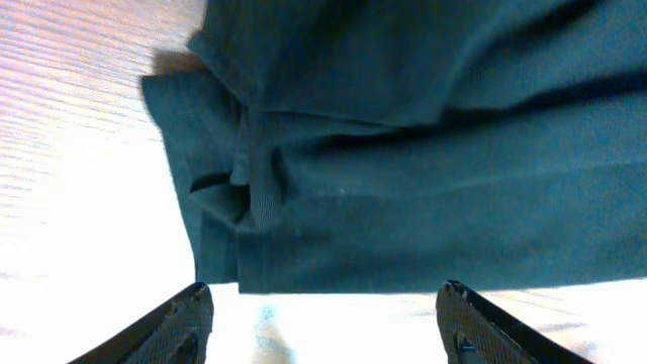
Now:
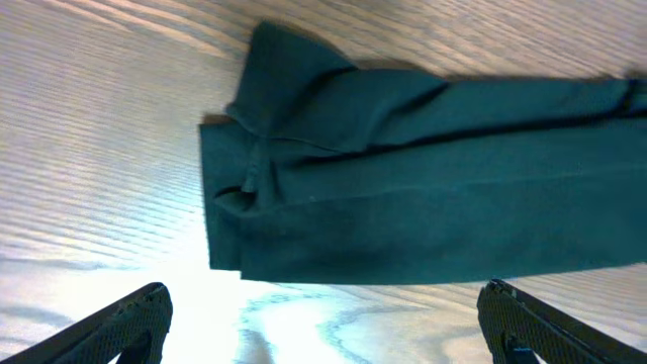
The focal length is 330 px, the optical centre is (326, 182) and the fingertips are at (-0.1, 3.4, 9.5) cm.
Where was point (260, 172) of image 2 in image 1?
[255, 159]
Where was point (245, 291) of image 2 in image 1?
[247, 305]
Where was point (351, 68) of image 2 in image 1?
out of view
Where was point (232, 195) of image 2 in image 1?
[215, 191]
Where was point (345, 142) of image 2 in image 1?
[402, 110]
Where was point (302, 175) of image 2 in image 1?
[327, 165]
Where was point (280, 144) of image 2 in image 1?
[285, 119]
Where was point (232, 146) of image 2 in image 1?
[206, 113]
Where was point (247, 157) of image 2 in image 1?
[232, 133]
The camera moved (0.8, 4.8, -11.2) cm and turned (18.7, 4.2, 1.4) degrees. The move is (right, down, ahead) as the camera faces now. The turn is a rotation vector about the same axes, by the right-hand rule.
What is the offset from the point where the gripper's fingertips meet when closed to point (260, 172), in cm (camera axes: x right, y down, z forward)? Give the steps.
Match in image 1: (255, 159)
Lens distortion: small
Corrected for the turn = (255, 159) rotated by (-18.7, -4.2, -1.4) degrees = (227, 271)
Disparity in y = 271 - 172 = 99 px
Pixels from centre = 271 - 182 = 89 px
Depth = (focal length * move down - pixels from centre * move ahead) / disparity = (330 * 4.8 - 89 * (-11.2)) / 99 = (1584 - (-996.8)) / 99 = 2580.8 / 99 = 26.1 cm
Right of the camera = (x - centre x) * depth / focal length = (260 - 326) * 26.1 / 330 = -5.2 cm
Down from the camera = (y - centre y) * depth / focal length = (172 - 182) * 26.1 / 330 = -0.8 cm
Offset = (right, down, depth) - fingertips = (-5.2, -0.8, 26.1) - (-0.1, 3.4, 9.5) = (-5.1, -4.2, 16.6) cm
If I closed now, would that point be between the fingertips? no
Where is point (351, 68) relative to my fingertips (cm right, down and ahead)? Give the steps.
Match in image 1: out of view, so can't triangulate
Depth ≈ 27.5 cm
Right of the camera = (x - centre x) * depth / focal length = (351 - 326) * 27.5 / 330 = 2.1 cm
Down from the camera = (y - centre y) * depth / focal length = (68 - 182) * 27.5 / 330 = -9.5 cm
Offset = (right, down, depth) - fingertips = (2.1, -9.5, 27.5) - (-0.1, 3.4, 9.5) = (2.2, -12.9, 18.0) cm
If I closed now, would that point be between the fingertips? no
